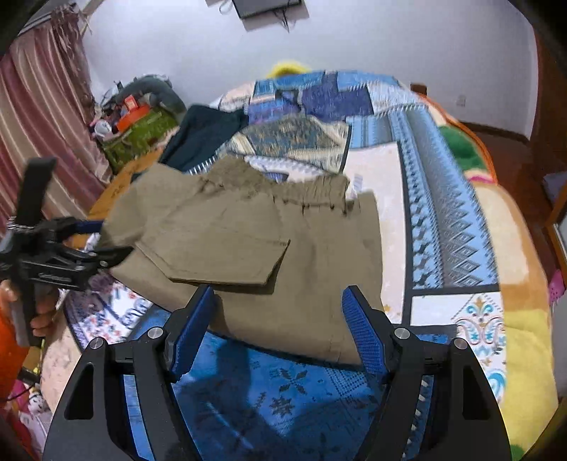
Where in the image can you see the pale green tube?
This photo doesn't show any pale green tube.
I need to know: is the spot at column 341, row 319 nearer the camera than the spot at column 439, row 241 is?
yes
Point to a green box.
column 138, row 131
